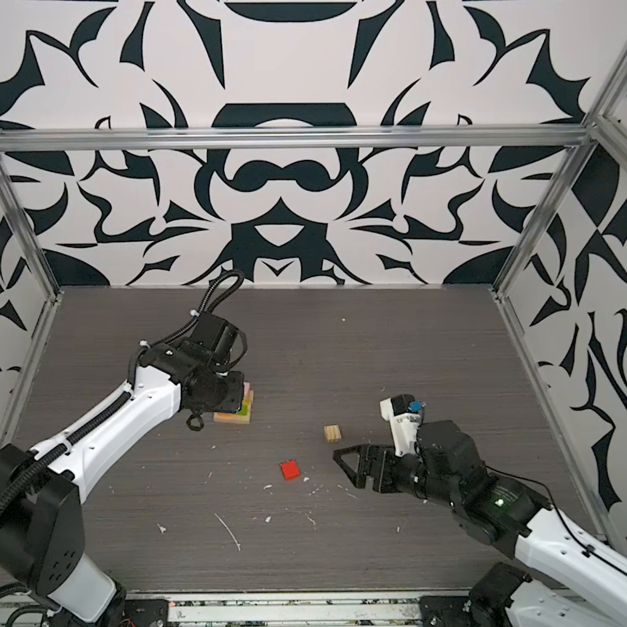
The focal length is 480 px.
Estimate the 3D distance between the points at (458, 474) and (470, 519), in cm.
5.4
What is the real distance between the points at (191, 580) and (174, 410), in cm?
38.6
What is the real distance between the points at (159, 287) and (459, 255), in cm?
77.2
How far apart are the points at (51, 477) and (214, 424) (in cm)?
55.3
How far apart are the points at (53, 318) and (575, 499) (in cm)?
121.6
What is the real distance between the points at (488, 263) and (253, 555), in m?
0.915
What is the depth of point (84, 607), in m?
0.603
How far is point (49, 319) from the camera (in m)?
1.228
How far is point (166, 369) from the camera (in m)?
0.603
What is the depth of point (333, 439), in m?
0.952
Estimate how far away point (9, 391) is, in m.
1.093
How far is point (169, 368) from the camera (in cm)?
60.3
